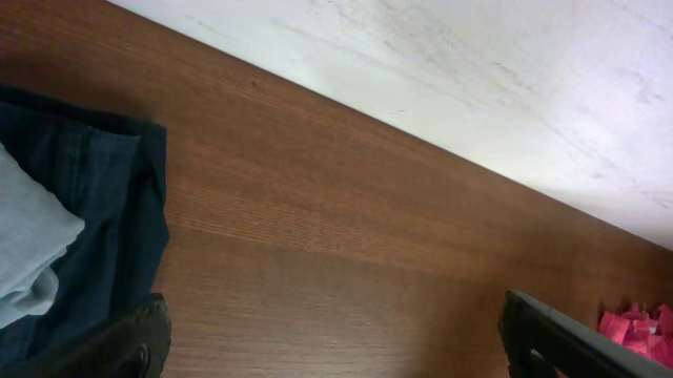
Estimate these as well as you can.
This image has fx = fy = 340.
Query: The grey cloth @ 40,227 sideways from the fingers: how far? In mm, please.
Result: left: 139
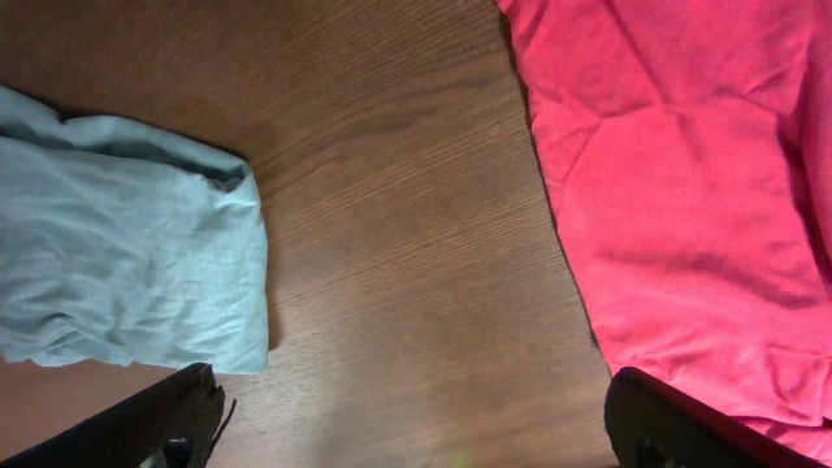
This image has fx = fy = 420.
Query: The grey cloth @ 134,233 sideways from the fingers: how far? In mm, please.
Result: left: 203
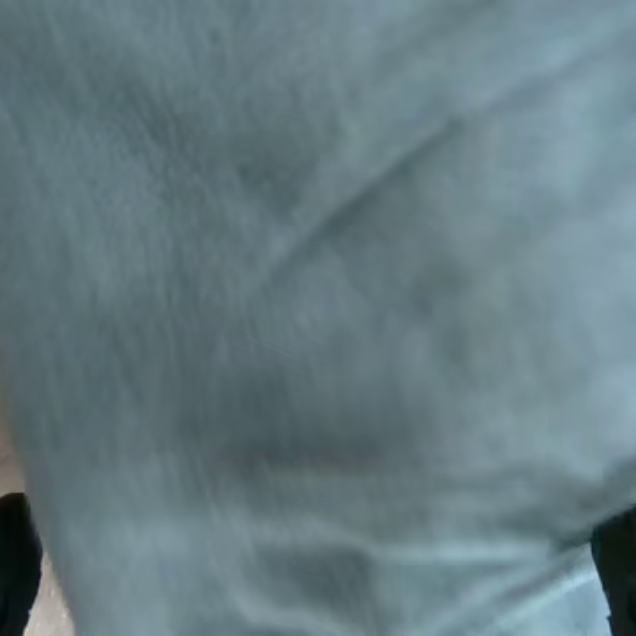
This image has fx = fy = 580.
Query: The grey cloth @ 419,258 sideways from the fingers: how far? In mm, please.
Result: right: 20
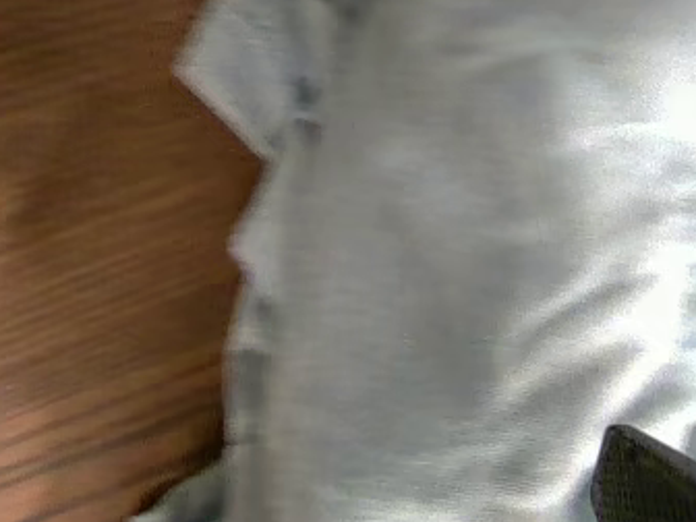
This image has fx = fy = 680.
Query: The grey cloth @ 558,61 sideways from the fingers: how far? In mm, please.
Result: right: 59
